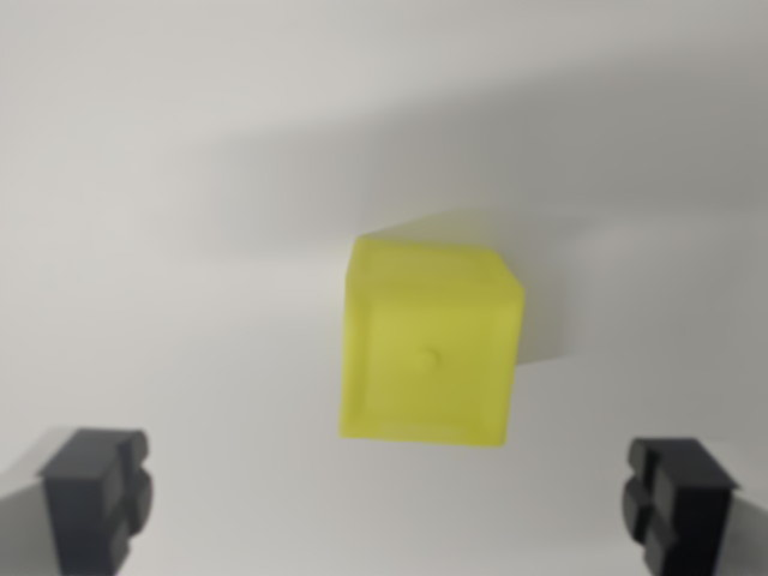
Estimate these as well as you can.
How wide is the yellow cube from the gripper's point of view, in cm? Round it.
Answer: 5 cm
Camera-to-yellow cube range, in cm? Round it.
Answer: 19 cm
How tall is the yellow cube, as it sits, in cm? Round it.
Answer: 5 cm
